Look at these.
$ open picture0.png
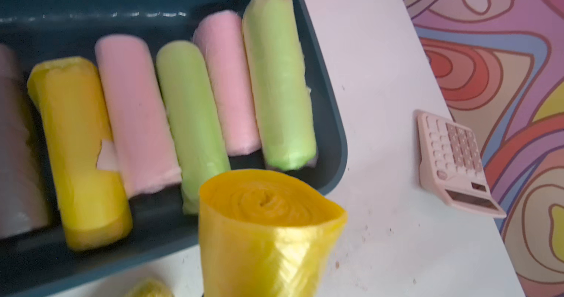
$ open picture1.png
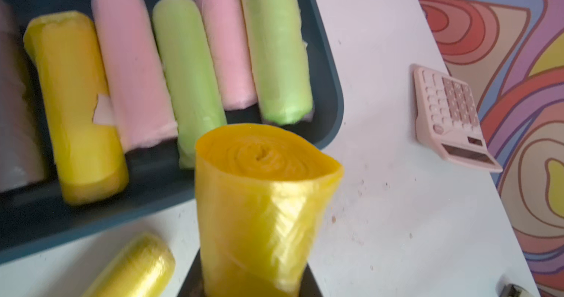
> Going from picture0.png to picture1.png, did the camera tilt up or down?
Down
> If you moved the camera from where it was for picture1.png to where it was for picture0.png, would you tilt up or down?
Up
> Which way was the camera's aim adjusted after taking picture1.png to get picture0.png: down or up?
Up
